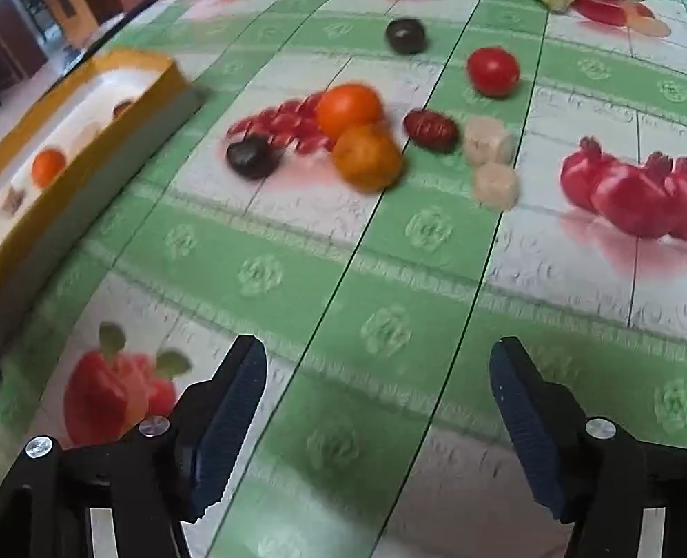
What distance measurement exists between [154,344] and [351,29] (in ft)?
0.858

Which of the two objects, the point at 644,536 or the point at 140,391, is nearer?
the point at 644,536

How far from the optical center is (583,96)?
0.206m

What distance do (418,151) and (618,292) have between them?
12.2cm

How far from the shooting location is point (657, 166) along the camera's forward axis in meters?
0.173

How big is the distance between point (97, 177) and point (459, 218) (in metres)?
0.218

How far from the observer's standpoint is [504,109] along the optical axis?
212 millimetres

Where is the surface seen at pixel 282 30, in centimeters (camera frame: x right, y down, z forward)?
(-5.5, -20.5, 30.7)

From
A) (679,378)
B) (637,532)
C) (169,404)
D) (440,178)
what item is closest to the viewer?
(637,532)

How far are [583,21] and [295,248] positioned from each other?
0.905ft

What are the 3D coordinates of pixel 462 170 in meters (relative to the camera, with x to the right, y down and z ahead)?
(0.059, -0.053, 0.200)

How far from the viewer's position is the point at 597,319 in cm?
15.1

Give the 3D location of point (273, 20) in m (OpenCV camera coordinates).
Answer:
(-0.066, -0.226, 0.321)

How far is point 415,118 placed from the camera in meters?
0.200

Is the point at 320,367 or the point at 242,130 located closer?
the point at 320,367

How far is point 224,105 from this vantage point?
0.891 feet

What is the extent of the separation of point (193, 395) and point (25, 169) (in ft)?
1.223

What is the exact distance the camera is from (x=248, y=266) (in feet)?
0.663

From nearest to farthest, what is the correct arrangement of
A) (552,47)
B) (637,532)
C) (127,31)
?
(637,532) < (552,47) < (127,31)

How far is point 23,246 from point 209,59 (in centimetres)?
21.5

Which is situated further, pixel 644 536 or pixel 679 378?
pixel 679 378

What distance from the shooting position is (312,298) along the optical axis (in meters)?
0.186

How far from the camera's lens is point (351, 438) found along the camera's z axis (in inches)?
6.06
